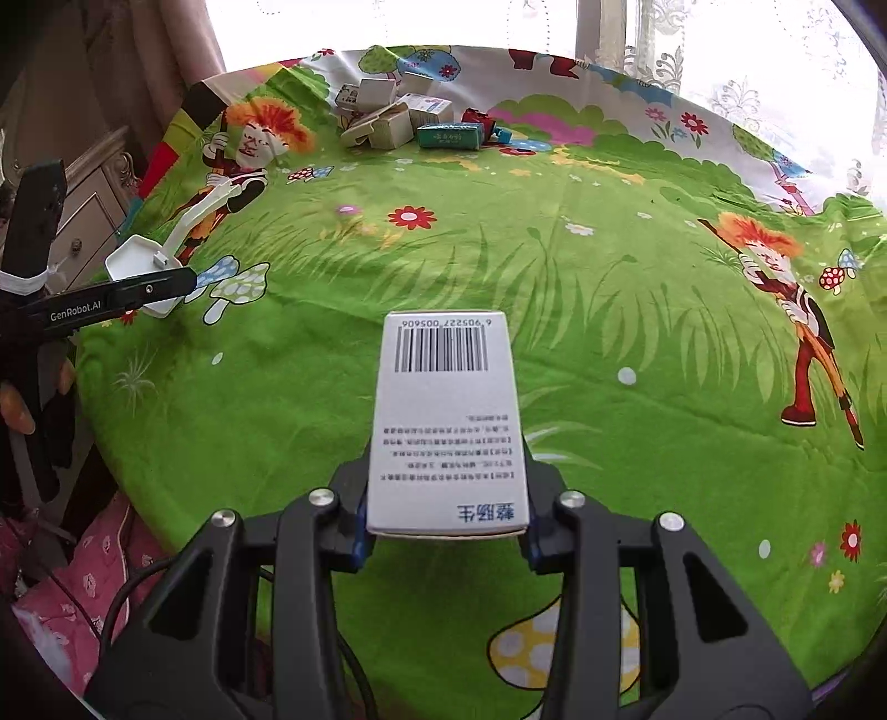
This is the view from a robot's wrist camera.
the white medicine box at <447, 421> measured width (inches)	1.5
greater camera distance (the white medicine box at <447, 421>, the green carton at <449, 136>)	green carton
d(the green carton at <449, 136>, the white medicine box at <447, 421>) (inches)	13.7
